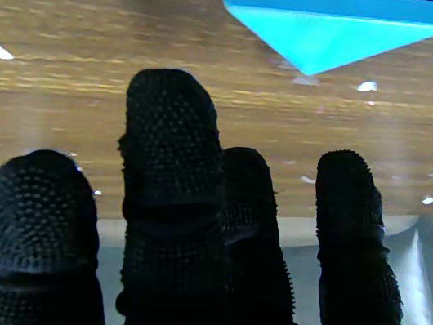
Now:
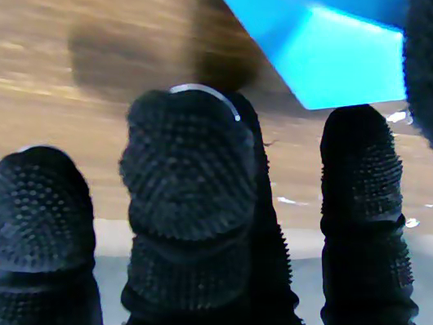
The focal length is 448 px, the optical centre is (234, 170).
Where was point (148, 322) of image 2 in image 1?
on the gripper
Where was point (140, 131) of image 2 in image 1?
on the gripper
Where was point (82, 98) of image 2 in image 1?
hidden
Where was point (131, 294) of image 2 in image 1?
on the gripper
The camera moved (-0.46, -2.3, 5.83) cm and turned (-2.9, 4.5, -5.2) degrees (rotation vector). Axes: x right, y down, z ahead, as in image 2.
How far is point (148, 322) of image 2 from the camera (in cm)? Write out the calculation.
Same point in image 1: it moves with the camera, so can't triangulate
Estimated depth ~ 8.2 cm
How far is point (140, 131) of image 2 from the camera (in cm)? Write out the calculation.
Same point in image 1: it moves with the camera, so can't triangulate
Estimated depth ~ 7.2 cm
